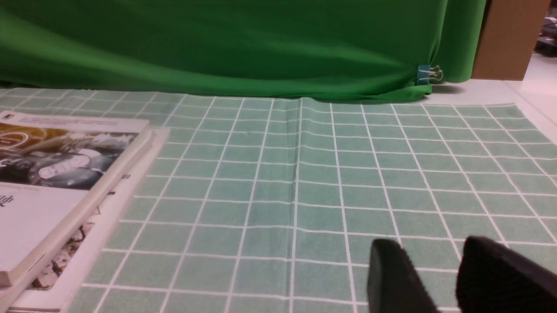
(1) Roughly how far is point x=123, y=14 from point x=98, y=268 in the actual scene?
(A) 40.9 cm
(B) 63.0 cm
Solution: (A) 40.9 cm
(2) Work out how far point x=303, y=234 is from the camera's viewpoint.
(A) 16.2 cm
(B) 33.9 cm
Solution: (B) 33.9 cm
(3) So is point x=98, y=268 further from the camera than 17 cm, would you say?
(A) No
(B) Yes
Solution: (B) Yes
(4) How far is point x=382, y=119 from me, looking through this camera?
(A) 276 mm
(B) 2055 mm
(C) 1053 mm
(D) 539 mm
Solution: (D) 539 mm
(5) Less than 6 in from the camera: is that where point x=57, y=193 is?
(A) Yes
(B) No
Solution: (B) No
